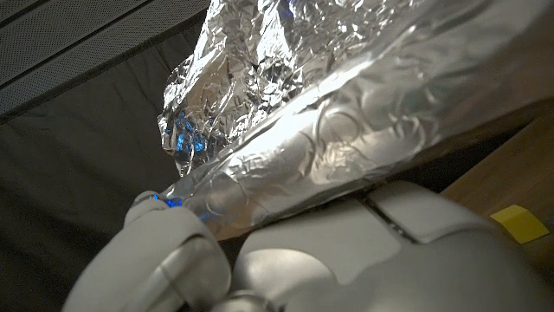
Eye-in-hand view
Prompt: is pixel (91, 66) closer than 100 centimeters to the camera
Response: Yes.

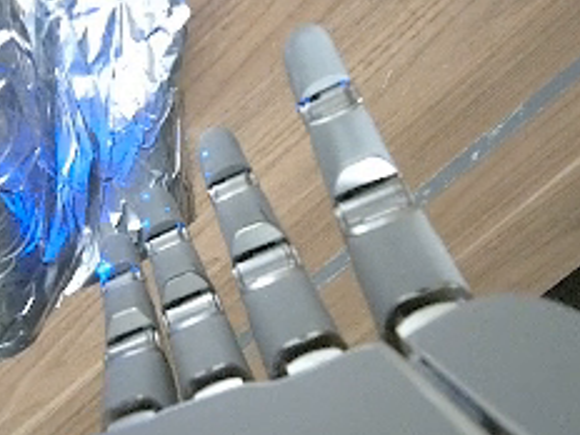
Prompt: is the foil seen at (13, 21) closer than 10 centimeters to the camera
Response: No.

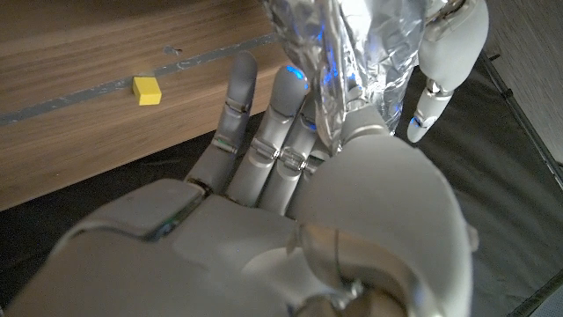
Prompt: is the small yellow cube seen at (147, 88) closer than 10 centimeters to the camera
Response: No.

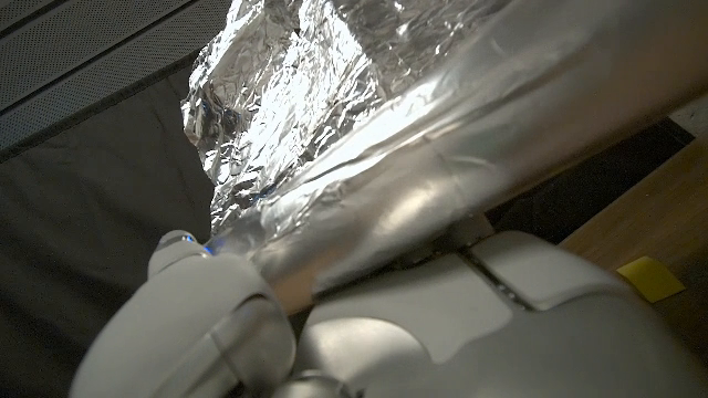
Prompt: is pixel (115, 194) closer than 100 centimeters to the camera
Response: Yes.

